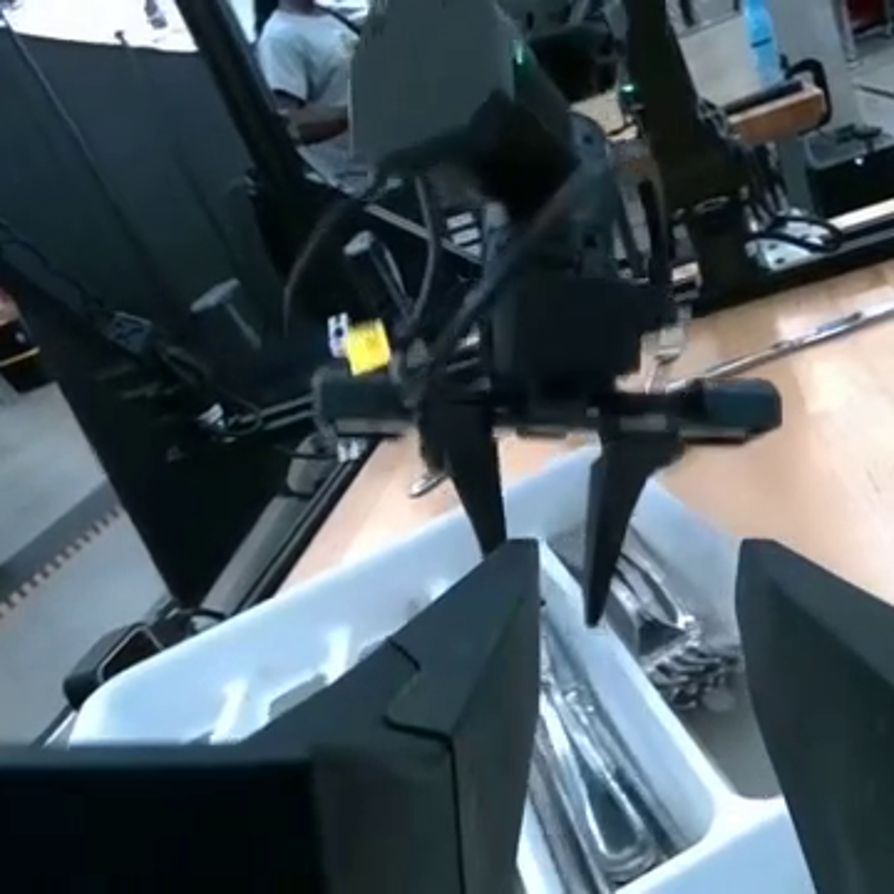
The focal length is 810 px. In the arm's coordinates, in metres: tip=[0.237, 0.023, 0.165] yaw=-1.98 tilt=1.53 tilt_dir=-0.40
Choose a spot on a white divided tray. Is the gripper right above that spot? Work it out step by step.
White divided tray: at (209, 691)
Spot straight below the gripper: below the picture
Gap right in the picture ~ -0.267 m
Gap up in the picture ~ 0.255 m
Picture right, in the arm's axes = (cos(yaw), sin(yaw)) = (cos(-1.98), sin(-1.98)) = (-0.398, -0.917)
Picture up, in the arm's axes = (-sin(yaw), cos(yaw)) = (0.917, -0.398)
Move = gap right * picture right + gap up * picture up = -0.267 * (-0.398, -0.917) + 0.255 * (0.917, -0.398) = (0.340, 0.143) m
Target = tip + move = (0.237, 0.023) + (0.340, 0.143) = (0.577, 0.166) m
Length of the move = sqrt(0.340**2 + 0.143**2) = 0.369 m
Lined up (within 0.02 m)? 0.369 >= 0.02, so no
